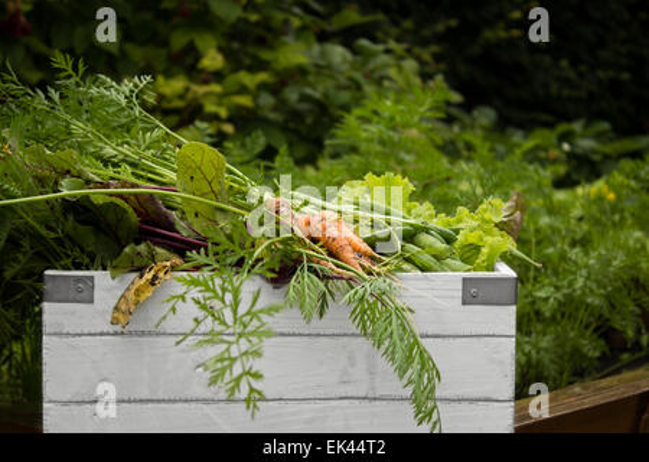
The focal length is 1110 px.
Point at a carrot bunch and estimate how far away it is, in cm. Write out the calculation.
Pixel: (326, 236)
Edges: (268, 199), (374, 264)
Size in pixels = √((374 - 268)² + (264 - 199)²) = 124 px
Physical size ≈ 13.1 cm
Distance = focal length · physical size / size in pixels = 1110 · 13.1 / 124 = 117.3 cm
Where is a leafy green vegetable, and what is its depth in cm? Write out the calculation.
Pixel: (202, 185)
Edges: (196, 142), (209, 236)
Size in pixels = √((209 - 196)² + (236 - 142)²) = 95 px
Physical size ≈ 10.0 cm
Distance = focal length · physical size / size in pixels = 1110 · 10.0 / 95 = 116.8 cm
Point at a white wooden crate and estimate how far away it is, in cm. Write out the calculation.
Pixel: (290, 363)
Edges: (43, 363), (511, 358)
Size in pixels = √((511 - 43)² + (363 - 358)²) = 468 px
Physical size ≈ 49.3 cm
Distance = focal length · physical size / size in pixels = 1110 · 49.3 / 468 = 116.9 cm
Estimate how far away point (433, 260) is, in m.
1.210
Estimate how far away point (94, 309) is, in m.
1.152
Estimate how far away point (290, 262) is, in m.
1.145
